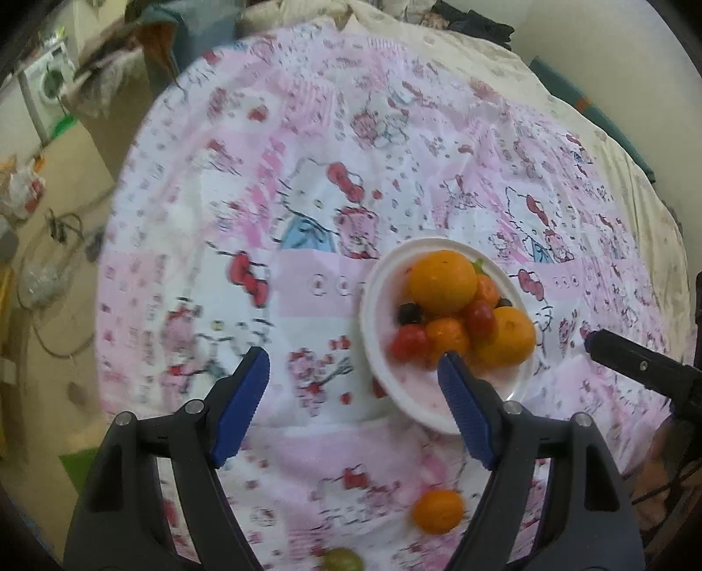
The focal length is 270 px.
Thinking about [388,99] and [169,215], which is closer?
[169,215]

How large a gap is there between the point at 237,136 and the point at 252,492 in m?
0.355

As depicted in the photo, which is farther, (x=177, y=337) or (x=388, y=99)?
(x=388, y=99)

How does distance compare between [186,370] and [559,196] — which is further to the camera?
[559,196]

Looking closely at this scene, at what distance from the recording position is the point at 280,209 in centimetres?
24.9

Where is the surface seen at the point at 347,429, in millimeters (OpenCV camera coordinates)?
(-4, 116, 191)

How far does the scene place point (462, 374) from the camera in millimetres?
92

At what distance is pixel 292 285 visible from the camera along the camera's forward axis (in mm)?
222

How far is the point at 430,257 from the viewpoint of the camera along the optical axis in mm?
237

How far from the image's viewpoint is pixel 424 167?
12.98 inches

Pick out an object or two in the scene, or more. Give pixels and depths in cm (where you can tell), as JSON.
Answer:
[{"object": "tablecloth", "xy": [307, 229], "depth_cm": 24.7}, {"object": "green fruit", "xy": [342, 561]}]

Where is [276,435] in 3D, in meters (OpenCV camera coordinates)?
(-0.054, 0.109, 0.166)

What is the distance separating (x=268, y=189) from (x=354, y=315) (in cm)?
15.3

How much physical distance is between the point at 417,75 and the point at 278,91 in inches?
14.50

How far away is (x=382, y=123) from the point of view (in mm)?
349

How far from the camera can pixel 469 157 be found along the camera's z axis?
0.361m

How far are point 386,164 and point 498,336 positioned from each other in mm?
234

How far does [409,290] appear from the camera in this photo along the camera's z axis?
25.3 centimetres
